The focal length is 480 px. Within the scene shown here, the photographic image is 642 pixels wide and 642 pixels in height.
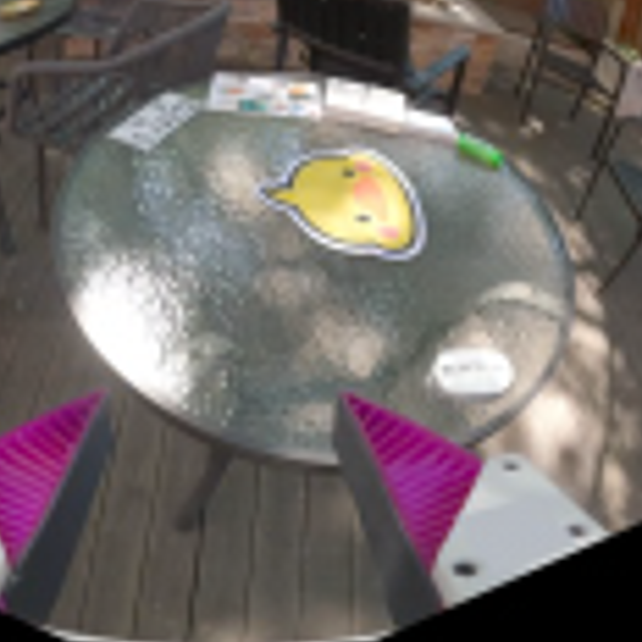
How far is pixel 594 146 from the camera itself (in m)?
2.48

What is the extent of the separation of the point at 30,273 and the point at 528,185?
1.46 meters

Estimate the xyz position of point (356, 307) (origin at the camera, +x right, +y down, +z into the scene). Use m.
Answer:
(0.043, -0.015, 0.575)

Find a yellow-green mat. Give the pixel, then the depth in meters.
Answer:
(356, 196), 0.699 meters

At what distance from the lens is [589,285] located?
1.82m

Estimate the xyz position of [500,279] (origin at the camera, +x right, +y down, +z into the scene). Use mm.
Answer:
(256, -47, 651)

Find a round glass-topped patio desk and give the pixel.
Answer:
(157, 351)

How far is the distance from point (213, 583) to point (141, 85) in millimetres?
1185

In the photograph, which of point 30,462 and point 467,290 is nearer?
point 30,462

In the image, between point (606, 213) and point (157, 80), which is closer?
point (157, 80)

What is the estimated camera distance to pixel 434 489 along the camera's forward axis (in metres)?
0.11

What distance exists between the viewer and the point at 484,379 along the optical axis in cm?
51.7

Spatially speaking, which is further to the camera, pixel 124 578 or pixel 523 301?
pixel 124 578

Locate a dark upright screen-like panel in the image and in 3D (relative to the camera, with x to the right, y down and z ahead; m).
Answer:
(340, 24), at (0.089, -0.832, 1.205)

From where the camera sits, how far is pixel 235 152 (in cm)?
71.5

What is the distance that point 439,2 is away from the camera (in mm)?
2660

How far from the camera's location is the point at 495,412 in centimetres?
51.6

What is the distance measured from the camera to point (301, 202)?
66.9cm

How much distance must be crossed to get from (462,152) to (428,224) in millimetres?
248

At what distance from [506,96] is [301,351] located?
295.8cm
